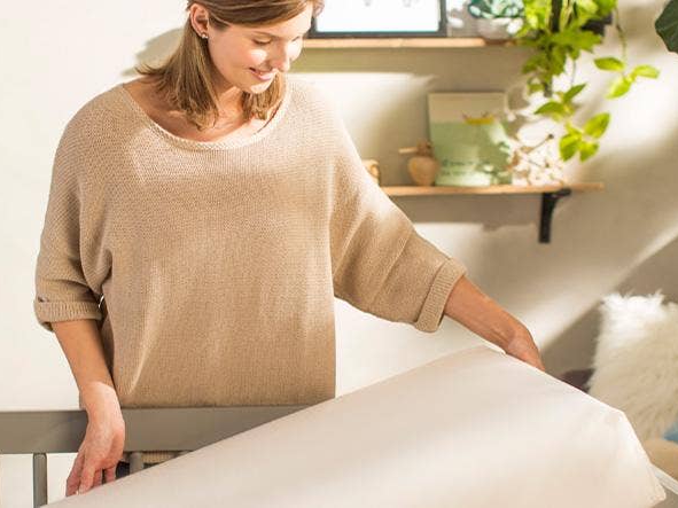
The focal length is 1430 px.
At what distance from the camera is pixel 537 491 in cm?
162

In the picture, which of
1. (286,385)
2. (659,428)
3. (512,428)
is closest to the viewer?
(512,428)

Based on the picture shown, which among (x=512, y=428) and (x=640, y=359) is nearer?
(x=512, y=428)

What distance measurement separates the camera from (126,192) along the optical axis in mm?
1789

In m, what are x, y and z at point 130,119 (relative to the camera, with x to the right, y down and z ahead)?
(-0.27, -0.17, 1.82)

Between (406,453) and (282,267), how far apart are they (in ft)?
1.17

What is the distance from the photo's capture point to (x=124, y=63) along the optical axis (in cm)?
334

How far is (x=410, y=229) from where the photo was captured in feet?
6.44

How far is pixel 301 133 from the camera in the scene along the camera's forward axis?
1.85 meters

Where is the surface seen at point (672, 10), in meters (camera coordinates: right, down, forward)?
(0.47, -0.34, 2.01)

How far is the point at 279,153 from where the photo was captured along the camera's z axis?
183cm

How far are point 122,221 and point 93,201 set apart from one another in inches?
1.9

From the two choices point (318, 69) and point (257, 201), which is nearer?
point (257, 201)

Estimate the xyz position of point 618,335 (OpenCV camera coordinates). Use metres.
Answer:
(0.67, 0.19, 3.42)

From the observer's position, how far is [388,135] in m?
3.47

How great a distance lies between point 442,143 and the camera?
11.2ft

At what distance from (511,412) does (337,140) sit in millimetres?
452

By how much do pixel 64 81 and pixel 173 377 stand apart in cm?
161

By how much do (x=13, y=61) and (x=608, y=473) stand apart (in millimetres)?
2092

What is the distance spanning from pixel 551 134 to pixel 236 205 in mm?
1809

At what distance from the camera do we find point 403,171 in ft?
11.5

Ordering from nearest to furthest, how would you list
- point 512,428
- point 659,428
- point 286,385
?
point 512,428, point 286,385, point 659,428

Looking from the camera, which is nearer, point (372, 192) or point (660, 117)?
point (372, 192)
